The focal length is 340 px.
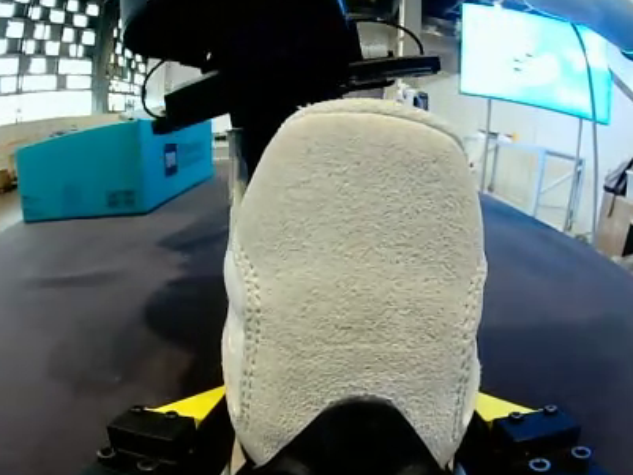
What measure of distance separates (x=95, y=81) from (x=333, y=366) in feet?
21.712

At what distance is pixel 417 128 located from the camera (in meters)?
0.071

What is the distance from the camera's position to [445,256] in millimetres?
71

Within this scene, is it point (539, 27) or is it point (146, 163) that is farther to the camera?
point (539, 27)

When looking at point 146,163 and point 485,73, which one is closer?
point 146,163

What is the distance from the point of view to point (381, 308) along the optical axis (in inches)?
2.75

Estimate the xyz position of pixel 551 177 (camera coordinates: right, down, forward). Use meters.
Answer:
(2.349, -0.664, 2.735)

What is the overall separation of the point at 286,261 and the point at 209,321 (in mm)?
150

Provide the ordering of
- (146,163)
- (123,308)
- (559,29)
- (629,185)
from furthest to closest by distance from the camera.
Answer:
(629,185) > (559,29) > (146,163) > (123,308)

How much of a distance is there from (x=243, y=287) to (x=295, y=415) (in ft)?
0.105

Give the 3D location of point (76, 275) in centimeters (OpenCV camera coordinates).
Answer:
(-22.9, 3.0, 25.6)

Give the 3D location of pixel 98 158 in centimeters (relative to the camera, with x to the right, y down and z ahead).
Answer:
(-33.2, -12.5, 42.0)

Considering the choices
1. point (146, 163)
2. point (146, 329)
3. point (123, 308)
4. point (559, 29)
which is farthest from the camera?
point (559, 29)

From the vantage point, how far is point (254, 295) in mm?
74

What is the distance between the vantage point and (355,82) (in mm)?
135

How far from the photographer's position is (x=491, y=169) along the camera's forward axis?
3.927 meters

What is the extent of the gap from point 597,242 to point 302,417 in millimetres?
3261

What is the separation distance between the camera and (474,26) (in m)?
1.562

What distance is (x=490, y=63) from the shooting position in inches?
62.64

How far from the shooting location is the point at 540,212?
2884 mm

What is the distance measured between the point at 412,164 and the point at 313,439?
0.065 meters

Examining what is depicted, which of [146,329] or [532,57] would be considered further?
[532,57]
